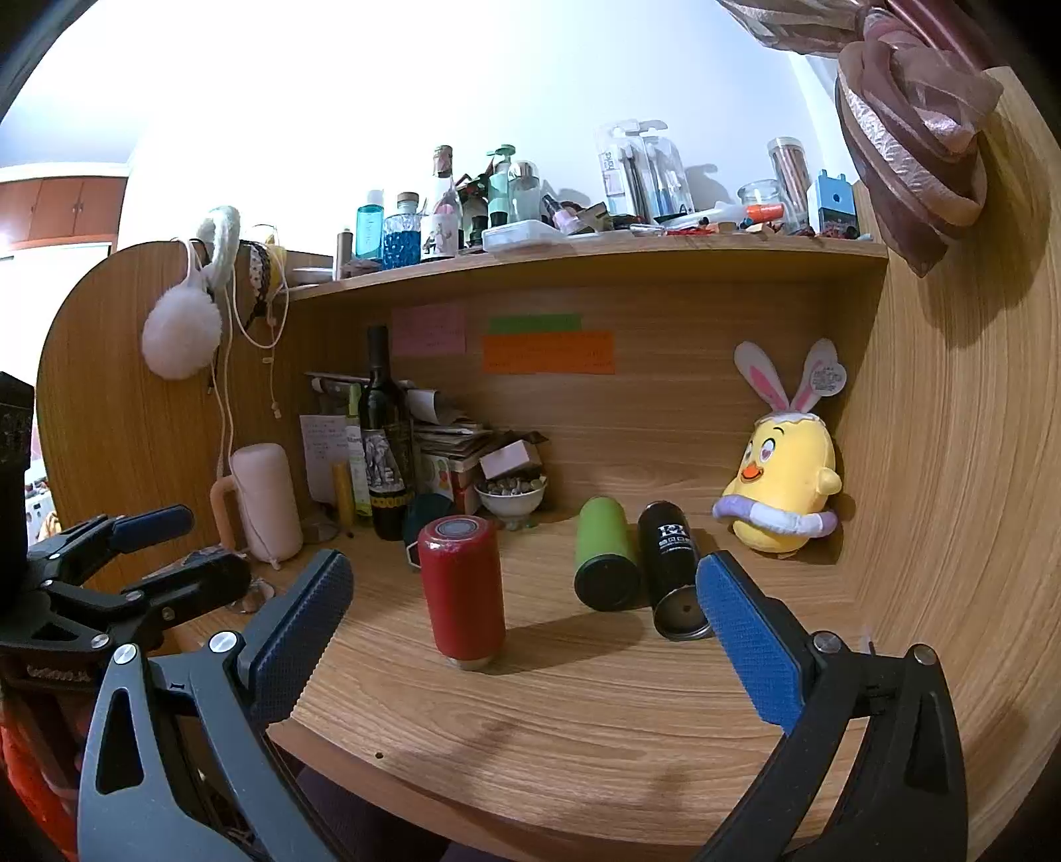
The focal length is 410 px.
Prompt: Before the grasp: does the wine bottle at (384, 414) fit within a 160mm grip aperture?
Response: Yes

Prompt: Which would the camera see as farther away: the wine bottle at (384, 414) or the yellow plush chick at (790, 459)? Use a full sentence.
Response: In terms of distance to the camera, between the wine bottle at (384, 414) and the yellow plush chick at (790, 459) the larger belongs to the wine bottle.

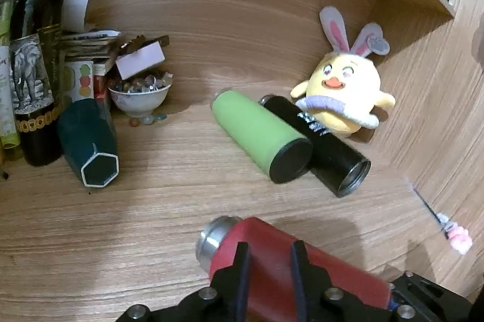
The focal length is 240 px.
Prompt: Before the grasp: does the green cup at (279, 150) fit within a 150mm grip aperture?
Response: Yes

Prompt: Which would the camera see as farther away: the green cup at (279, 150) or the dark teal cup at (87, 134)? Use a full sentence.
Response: In terms of distance to the camera, between the green cup at (279, 150) and the dark teal cup at (87, 134) the larger belongs to the green cup.

